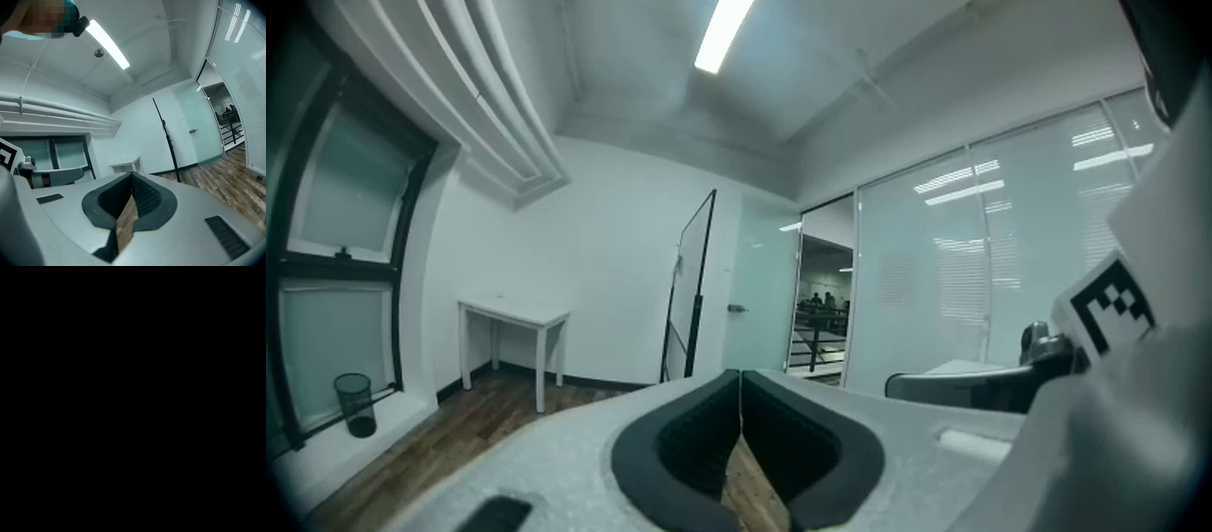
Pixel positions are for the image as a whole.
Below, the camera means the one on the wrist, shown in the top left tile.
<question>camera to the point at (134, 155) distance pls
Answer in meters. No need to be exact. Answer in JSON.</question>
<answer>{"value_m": 2.58}</answer>
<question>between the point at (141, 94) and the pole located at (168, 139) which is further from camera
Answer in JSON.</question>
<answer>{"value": "point at (141, 94)"}</answer>
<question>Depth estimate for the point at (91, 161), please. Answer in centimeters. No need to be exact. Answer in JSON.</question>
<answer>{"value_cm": 197}</answer>
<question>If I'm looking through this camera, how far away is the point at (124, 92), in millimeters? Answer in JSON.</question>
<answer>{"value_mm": 2872}</answer>
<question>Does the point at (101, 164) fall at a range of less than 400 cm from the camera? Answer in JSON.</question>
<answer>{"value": true}</answer>
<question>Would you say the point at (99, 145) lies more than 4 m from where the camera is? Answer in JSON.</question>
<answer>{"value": false}</answer>
